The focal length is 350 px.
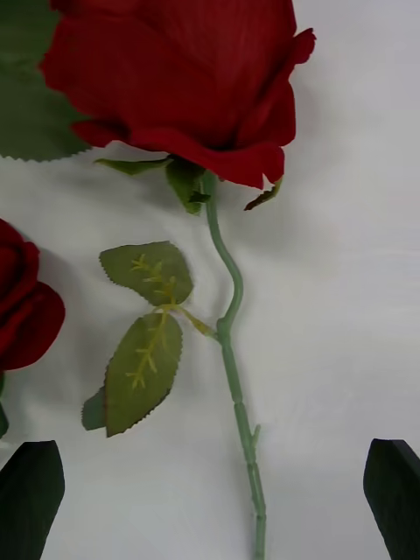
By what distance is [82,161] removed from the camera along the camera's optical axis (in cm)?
16.5

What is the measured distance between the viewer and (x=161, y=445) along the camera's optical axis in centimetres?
19.5

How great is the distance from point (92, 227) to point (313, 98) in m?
0.118

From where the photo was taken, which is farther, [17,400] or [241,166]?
[17,400]

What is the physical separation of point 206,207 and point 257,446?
0.430ft

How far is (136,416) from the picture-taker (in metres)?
0.133

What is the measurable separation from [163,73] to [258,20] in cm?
3.1

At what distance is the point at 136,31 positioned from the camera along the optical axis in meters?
0.094

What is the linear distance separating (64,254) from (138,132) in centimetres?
9.2

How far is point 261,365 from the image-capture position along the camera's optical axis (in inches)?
6.96

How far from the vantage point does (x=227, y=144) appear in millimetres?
118

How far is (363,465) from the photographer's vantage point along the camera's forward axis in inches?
7.19

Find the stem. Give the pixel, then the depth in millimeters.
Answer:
(236,385), 173 millimeters

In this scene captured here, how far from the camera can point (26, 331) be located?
0.530 ft

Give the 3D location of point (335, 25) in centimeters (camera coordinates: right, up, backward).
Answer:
(5.3, 10.5, -13.9)

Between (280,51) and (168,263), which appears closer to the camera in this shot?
(280,51)

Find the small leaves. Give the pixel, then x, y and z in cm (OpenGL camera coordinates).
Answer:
[140, 350], at (-2.8, -3.0, -15.0)

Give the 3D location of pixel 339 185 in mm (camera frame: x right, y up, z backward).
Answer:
(60, 43, -153)

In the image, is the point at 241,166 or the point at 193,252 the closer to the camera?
the point at 241,166
